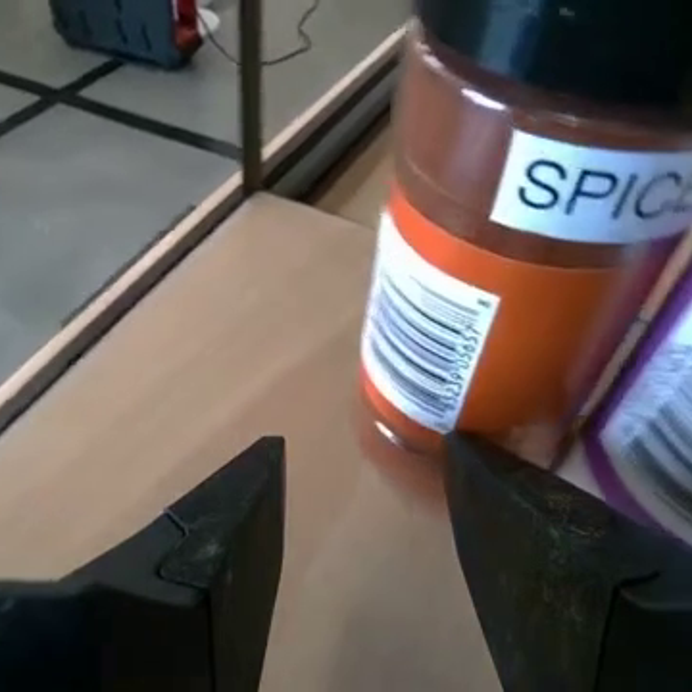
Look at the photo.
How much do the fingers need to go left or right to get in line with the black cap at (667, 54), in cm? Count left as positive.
-2.7

